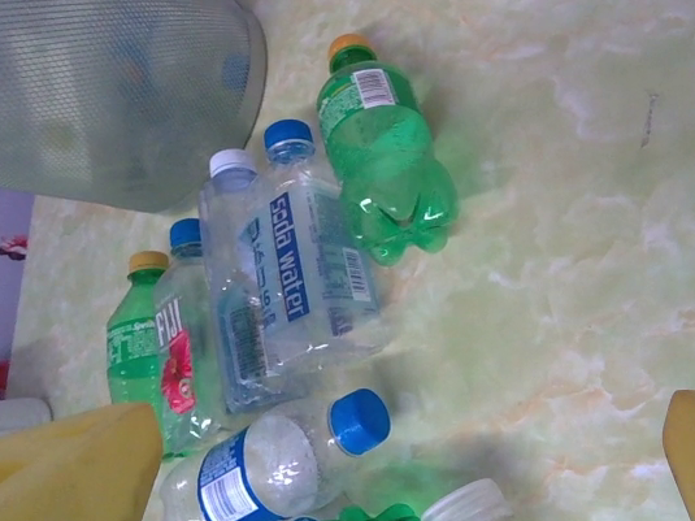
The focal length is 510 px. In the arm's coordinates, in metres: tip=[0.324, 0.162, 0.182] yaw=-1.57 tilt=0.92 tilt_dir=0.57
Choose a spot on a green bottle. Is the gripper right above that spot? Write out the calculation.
Green bottle: at (399, 191)
Going straight down, the gripper lands at: (630, 393)
Offset right in the picture ≈ -0.079 m
Offset up in the picture ≈ 0.096 m
Picture right, in the arm's axes = (cos(yaw), sin(yaw)) = (cos(-1.57), sin(-1.57)) = (0.001, -1.000)
Picture up, in the arm's axes = (-sin(yaw), cos(yaw)) = (1.000, 0.001)
Move = offset right × picture right + offset up × picture up = -0.079 × (0.001, -1.000) + 0.096 × (1.000, 0.001) = (0.096, 0.079) m
New position = tip + move = (0.324, 0.162) + (0.096, 0.079) = (0.420, 0.241) m
Distance to move = √(0.096² + 0.079²) = 0.124 m
Lined up (within 0.02 m)? 0.124 ≥ 0.02, so no
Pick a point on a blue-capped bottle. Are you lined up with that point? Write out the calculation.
Blue-capped bottle: at (291, 463)
Going straight down, the gripper lands at: (630, 393)
Offset right in the picture ≈ -0.160 m
Offset up in the picture ≈ -0.033 m
Picture right, in the arm's axes = (cos(yaw), sin(yaw)) = (cos(-1.57), sin(-1.57)) = (0.001, -1.000)
Picture up, in the arm's axes = (-sin(yaw), cos(yaw)) = (1.000, 0.001)
Move = offset right × picture right + offset up × picture up = -0.160 × (0.001, -1.000) + (-0.033) × (1.000, 0.001) = (-0.033, 0.160) m
New position = tip + move = (0.324, 0.162) + (-0.033, 0.160) = (0.291, 0.322) m
Distance to move = √((-0.033)² + 0.160²) = 0.163 m
Lined up (within 0.02 m)? 0.163 ≥ 0.02, so no
